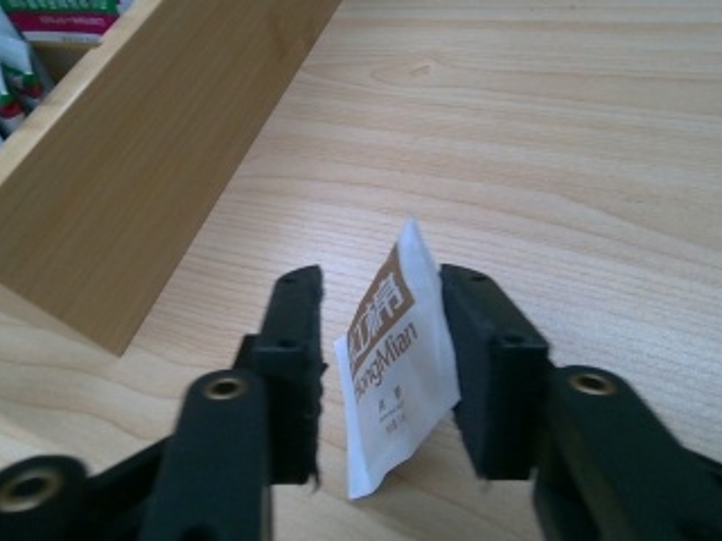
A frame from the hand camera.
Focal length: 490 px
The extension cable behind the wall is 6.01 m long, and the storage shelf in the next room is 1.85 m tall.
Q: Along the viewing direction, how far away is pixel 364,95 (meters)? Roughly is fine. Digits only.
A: 0.23
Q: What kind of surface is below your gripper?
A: A light wood-grain surface
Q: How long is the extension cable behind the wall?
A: The extension cable is 6.01 m long.
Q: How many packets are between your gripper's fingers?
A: One packet
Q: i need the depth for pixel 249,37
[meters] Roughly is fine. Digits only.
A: 0.21
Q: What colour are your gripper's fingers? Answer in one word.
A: Black
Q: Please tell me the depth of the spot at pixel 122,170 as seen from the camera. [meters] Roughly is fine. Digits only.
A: 0.16
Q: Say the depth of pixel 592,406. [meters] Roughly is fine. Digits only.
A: 0.06
